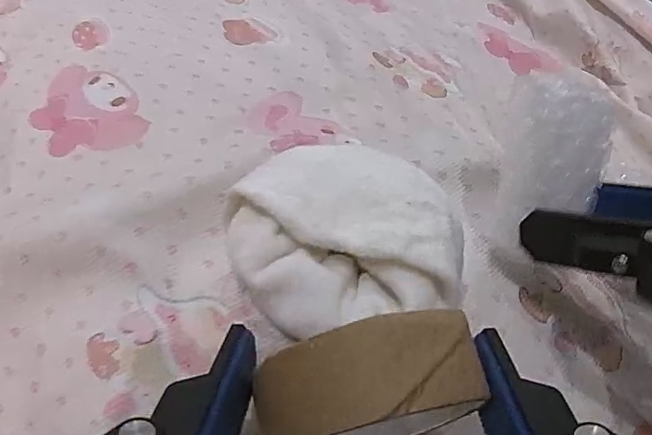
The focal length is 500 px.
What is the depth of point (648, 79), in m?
0.308
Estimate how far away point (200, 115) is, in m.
0.201
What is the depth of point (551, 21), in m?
0.343
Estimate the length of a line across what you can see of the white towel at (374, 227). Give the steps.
Real span ~ 6.7 cm
Edge pixels: (230, 257), (455, 211)
Span in pixels = sqrt((455 - 230)**2 + (257 - 211)**2) = 230 px
